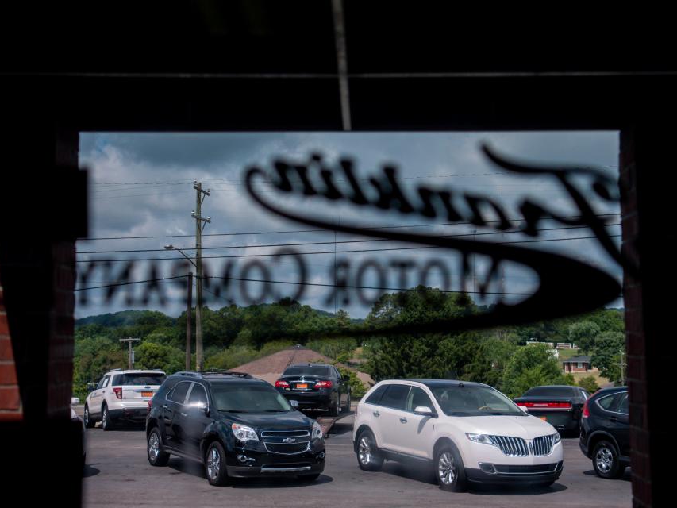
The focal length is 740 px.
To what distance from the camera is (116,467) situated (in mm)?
13899

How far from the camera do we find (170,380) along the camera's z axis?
14651 mm

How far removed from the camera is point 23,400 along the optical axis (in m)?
3.10

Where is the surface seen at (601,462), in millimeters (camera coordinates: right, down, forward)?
(4598, 3636, 12992)

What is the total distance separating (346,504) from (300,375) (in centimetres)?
1242

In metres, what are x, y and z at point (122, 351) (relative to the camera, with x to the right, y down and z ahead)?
(-14.97, 6.74, 51.57)

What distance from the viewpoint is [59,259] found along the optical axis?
10.8 feet

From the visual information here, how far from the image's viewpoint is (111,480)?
12.3 m

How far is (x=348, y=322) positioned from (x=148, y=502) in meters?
7.92

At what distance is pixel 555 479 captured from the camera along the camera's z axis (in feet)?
38.2

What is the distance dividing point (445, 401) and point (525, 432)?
1530 millimetres

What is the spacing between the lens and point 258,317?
3.72 meters

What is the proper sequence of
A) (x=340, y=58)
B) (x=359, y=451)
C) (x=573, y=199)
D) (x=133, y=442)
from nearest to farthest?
(x=340, y=58), (x=573, y=199), (x=359, y=451), (x=133, y=442)

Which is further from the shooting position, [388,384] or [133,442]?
[133,442]

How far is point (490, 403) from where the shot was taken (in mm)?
12840

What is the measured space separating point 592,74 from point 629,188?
600mm

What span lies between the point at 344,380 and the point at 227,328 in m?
21.1

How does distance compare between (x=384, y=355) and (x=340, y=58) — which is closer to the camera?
(x=340, y=58)

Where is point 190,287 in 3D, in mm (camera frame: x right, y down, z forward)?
(-822, 187, 4120)

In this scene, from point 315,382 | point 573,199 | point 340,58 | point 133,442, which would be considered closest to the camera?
point 340,58

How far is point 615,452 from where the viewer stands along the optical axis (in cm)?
1267

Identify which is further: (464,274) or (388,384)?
(388,384)

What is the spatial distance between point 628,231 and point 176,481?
1048 centimetres
